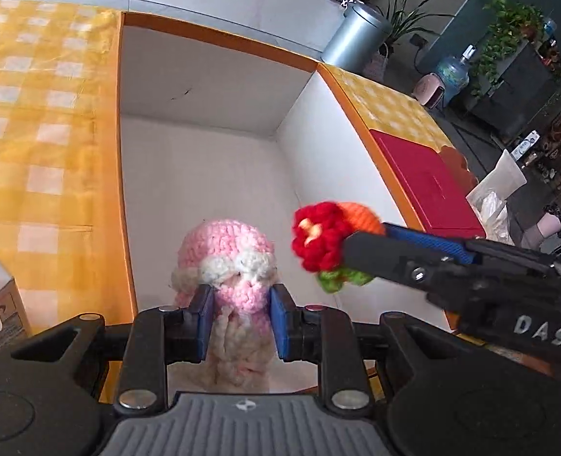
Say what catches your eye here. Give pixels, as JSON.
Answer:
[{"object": "pink-and-cream crocheted doll", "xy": [227, 252]}]

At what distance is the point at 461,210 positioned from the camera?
0.300 metres

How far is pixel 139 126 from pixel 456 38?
2.809 meters

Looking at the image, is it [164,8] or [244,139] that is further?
[164,8]

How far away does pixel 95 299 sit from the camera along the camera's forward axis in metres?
0.212

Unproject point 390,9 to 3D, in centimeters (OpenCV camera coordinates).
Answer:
(73.6, -137.1, 194.6)

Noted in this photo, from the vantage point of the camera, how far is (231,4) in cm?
146.7

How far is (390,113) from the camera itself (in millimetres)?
662

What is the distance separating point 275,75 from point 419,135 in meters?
0.449

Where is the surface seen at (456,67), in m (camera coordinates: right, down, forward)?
(1.344, -1.163, 2.294)

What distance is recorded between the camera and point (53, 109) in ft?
0.904

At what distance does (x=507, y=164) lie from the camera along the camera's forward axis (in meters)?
0.462

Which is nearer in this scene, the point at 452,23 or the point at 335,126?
the point at 335,126

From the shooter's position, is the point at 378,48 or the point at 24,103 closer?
the point at 24,103

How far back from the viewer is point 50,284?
0.199 meters

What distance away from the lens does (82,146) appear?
27.2 cm

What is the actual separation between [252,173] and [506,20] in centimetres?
286.5

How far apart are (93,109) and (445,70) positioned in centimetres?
270.4
